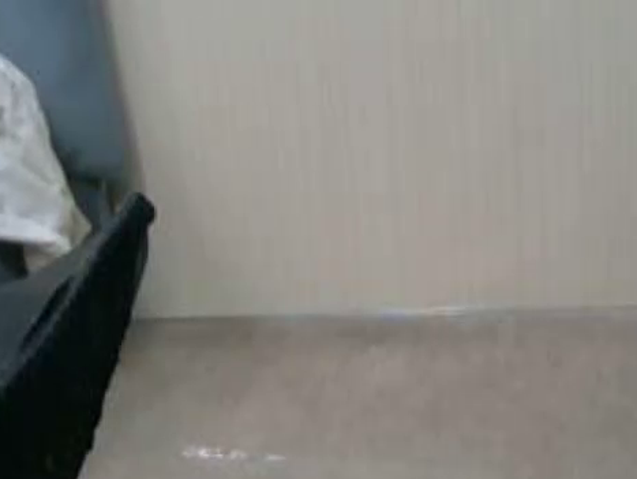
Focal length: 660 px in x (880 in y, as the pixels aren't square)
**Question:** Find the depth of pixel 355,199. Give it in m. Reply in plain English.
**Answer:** That's 1.33 m.

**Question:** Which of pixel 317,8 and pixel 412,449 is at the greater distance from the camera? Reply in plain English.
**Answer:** Pixel 317,8 lies farther out.

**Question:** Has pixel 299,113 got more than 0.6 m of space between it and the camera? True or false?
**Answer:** true

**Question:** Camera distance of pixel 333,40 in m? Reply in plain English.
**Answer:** About 1.28 m.

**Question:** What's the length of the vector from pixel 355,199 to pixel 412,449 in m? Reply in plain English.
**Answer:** Looks like 0.47 m.

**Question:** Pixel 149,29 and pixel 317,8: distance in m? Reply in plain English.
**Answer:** They're about 0.35 m apart.

